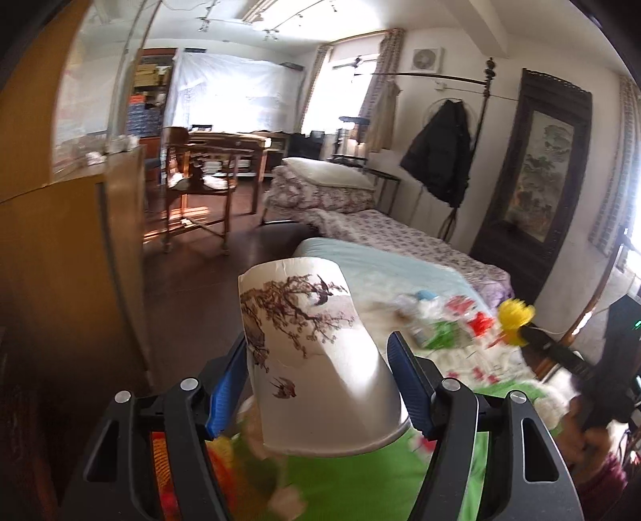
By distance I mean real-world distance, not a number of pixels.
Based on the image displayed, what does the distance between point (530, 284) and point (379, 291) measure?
4.475 ft

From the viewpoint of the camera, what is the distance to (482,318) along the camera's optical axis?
1.375 feet

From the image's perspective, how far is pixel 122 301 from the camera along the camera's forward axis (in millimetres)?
476

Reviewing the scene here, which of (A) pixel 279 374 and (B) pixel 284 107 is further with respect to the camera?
(B) pixel 284 107

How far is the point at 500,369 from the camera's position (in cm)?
34.2

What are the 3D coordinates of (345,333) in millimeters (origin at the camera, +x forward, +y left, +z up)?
(91, -9, -23)

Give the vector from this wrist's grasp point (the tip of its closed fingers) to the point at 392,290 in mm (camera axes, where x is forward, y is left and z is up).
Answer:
(383, -151, -5)

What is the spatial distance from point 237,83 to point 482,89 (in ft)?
9.907

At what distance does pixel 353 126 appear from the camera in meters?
2.273

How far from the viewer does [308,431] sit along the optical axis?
7.3cm

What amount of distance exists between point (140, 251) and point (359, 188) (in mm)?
1601

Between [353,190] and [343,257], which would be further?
[353,190]

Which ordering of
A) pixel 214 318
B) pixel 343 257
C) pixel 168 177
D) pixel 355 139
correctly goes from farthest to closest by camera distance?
pixel 355 139, pixel 168 177, pixel 214 318, pixel 343 257

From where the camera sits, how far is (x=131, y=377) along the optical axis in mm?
558

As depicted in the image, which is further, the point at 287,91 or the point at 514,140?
the point at 287,91

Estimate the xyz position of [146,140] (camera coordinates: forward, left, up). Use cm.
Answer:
(226.8, 229.4, 171.5)

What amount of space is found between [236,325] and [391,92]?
7.403 ft

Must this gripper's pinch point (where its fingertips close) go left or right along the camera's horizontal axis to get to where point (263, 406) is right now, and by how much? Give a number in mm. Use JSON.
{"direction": "left", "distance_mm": 22}

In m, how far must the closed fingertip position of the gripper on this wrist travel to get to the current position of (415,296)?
0.432

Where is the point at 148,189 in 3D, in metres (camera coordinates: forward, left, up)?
(2.386, 2.152, 1.028)

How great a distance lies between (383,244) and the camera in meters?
1.294

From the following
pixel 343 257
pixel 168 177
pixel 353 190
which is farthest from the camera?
pixel 353 190

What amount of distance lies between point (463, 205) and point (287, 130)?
114.65 inches

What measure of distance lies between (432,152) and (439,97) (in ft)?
3.194

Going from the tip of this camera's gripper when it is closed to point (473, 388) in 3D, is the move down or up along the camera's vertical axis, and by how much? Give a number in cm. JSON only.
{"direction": "down", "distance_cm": 14.7}

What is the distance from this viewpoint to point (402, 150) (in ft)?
6.536

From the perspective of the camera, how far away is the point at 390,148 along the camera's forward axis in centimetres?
207.0
